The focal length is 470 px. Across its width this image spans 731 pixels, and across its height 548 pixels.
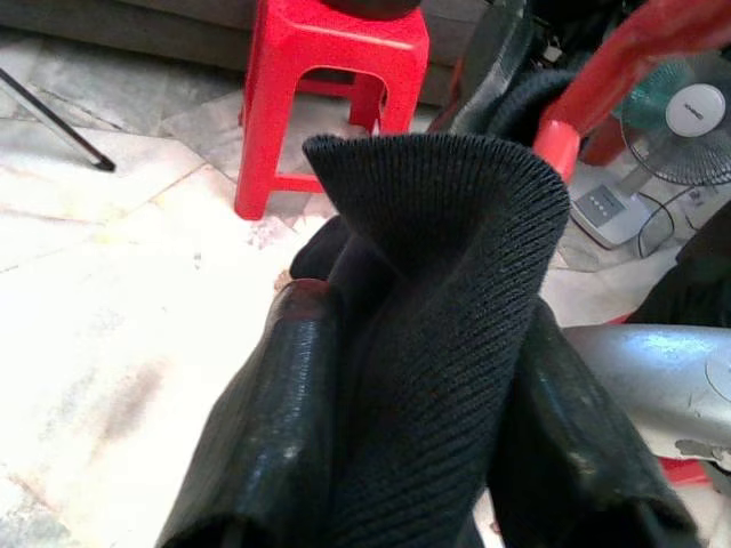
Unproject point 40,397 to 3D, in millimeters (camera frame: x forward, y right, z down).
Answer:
(732, -527, 201)

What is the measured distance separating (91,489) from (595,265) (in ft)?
4.050

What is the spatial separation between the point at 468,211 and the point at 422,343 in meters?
0.022

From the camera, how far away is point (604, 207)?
1.343 m

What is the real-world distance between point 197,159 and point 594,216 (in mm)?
1071

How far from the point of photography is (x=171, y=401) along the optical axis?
78.2cm

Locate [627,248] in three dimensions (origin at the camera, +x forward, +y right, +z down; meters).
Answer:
(1.329, 0.744, -0.070)

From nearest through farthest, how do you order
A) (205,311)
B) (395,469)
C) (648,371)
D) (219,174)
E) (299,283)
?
1. (395,469)
2. (299,283)
3. (648,371)
4. (205,311)
5. (219,174)

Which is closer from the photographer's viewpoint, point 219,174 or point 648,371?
point 648,371

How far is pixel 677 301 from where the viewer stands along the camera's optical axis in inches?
25.51

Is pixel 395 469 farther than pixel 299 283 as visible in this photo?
No

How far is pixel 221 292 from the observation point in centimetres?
90.9

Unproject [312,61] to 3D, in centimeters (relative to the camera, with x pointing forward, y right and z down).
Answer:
(76.2, -9.6, -35.0)

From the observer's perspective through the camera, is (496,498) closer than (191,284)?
Yes

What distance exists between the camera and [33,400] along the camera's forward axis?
28.64 inches

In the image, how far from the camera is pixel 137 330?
0.825m

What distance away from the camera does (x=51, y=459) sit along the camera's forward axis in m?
0.696

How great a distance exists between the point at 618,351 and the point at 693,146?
1058 mm

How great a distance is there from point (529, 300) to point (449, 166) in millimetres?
23

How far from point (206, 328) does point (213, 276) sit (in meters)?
0.112

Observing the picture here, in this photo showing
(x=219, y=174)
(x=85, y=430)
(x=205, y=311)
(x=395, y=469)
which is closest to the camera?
(x=395, y=469)

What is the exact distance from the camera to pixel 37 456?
0.693m

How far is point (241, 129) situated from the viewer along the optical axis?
1.137m
